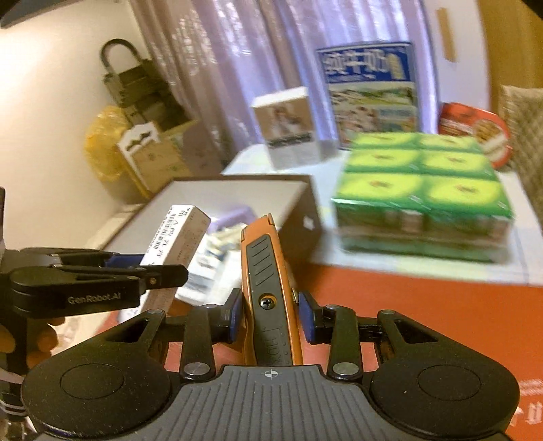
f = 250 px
**Point to a carton, then give the depth in millimeters.**
(176,234), 212 millimeters

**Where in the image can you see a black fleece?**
No black fleece in view.

